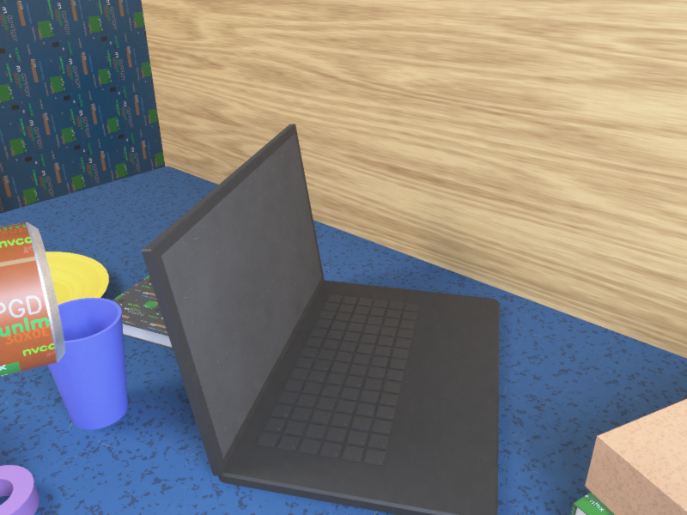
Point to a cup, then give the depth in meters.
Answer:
(92, 362), 0.532 meters

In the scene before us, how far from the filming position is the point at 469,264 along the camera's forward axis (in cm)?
81.8

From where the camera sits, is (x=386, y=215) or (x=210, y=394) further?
(x=386, y=215)

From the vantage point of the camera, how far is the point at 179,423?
577 millimetres

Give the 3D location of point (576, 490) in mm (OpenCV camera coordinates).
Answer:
(191, 191, 504)

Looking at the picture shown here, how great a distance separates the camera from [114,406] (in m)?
0.57

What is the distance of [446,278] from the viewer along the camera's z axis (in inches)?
32.42

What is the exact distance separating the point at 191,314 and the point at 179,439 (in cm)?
15.6

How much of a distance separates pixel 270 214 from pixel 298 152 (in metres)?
0.12

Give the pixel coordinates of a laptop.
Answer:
(324, 358)

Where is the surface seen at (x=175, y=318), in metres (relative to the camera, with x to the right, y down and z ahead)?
(-0.122, 0.045, 0.447)

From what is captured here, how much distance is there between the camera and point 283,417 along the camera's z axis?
0.56m

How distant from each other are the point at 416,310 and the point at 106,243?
19.43 inches

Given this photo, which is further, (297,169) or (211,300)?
(297,169)

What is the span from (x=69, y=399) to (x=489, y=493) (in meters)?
0.37

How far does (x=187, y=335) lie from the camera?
0.46 metres

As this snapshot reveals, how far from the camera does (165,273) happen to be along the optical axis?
17.16 inches

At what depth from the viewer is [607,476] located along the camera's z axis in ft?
1.44

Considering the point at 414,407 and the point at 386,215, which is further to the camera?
the point at 386,215
